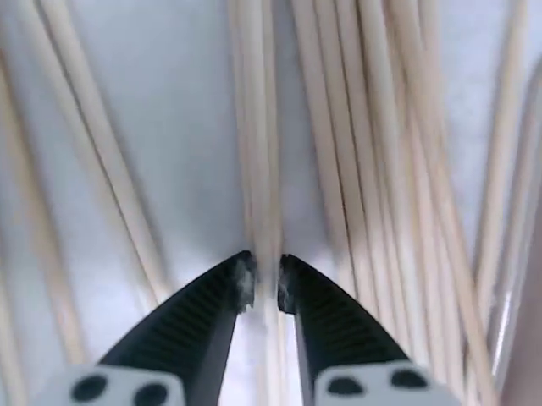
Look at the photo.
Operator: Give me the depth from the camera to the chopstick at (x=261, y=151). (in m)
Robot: 0.118 meters
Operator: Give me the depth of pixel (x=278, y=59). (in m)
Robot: 0.112 meters
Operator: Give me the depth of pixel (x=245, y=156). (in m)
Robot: 0.118 meters
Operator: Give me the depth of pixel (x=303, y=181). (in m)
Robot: 0.124 meters
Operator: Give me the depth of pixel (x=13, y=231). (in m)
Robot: 0.118 meters
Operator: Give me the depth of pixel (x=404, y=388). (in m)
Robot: 0.074 meters
